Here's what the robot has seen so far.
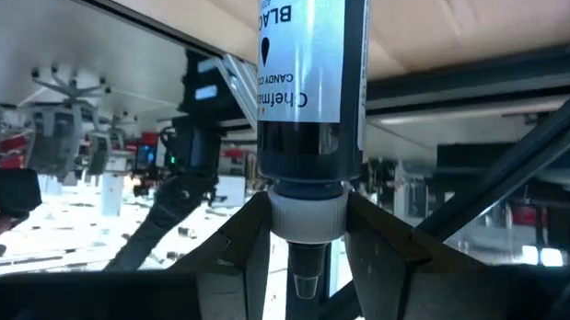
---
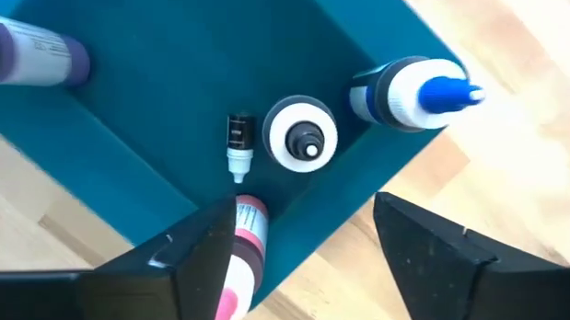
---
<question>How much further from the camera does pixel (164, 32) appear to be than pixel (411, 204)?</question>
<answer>Subtracting the depth of pixel (411, 204) from that of pixel (164, 32) gives 11.3cm.</answer>
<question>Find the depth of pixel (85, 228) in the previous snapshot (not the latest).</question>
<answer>Pixel (85, 228) in the previous snapshot (not the latest) appears at a camera distance of 336.7cm.</answer>
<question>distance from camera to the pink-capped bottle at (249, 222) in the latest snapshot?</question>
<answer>From the lens, the pink-capped bottle at (249, 222) in the latest snapshot is about 17.7cm away.</answer>
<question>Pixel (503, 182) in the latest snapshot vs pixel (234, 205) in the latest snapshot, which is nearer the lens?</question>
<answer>When pixel (503, 182) in the latest snapshot and pixel (234, 205) in the latest snapshot are compared by distance to the camera, the closer is pixel (234, 205) in the latest snapshot.</answer>
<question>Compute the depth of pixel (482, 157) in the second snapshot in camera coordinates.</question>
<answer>As far as I can tell, pixel (482, 157) in the second snapshot is 22.2cm from the camera.</answer>
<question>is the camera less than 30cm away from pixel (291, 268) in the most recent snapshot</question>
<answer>yes</answer>
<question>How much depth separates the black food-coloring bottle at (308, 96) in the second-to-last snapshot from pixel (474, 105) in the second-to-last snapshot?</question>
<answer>From the viewpoint, pixel (474, 105) in the second-to-last snapshot is farther than the black food-coloring bottle at (308, 96) in the second-to-last snapshot by approximately 17.0cm.</answer>
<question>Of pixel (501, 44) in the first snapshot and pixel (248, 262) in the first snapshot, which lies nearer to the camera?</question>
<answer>Between pixel (501, 44) in the first snapshot and pixel (248, 262) in the first snapshot, the one more in the foreground is pixel (248, 262) in the first snapshot.</answer>
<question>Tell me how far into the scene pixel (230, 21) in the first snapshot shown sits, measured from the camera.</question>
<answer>The distance between the lens and pixel (230, 21) in the first snapshot shown is 17.6cm.</answer>
